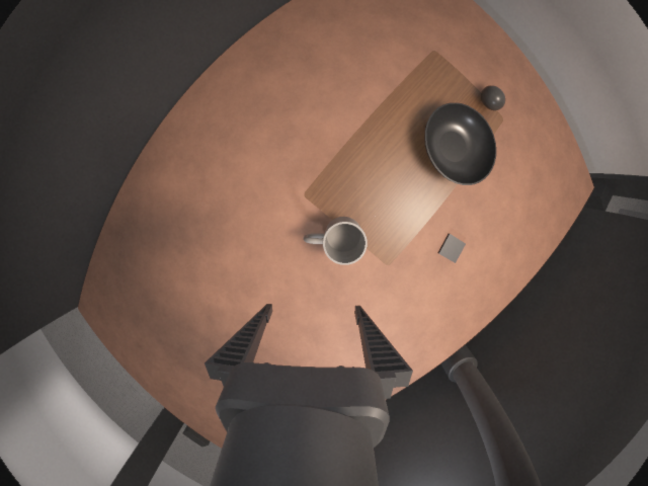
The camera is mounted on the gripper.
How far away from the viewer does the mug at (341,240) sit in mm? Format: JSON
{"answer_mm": 463}
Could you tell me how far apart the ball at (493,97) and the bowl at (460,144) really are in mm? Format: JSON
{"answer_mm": 132}
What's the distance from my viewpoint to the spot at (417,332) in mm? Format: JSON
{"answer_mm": 506}
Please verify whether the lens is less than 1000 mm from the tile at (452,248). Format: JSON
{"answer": true}
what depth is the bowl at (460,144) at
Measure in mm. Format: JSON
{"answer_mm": 408}
